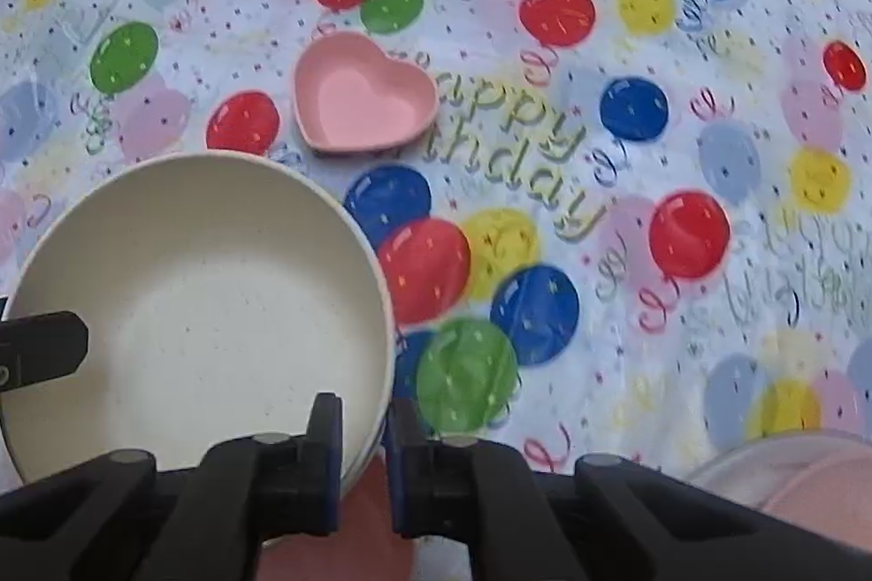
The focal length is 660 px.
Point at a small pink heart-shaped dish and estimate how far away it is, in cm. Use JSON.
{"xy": [365, 94], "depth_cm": 33.8}
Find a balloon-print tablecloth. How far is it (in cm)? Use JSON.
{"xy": [729, 27], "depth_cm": 34.2}
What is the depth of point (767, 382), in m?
0.27
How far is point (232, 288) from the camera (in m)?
0.18
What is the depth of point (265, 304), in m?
0.18
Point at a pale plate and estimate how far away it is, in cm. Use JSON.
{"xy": [743, 460], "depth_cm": 22.9}
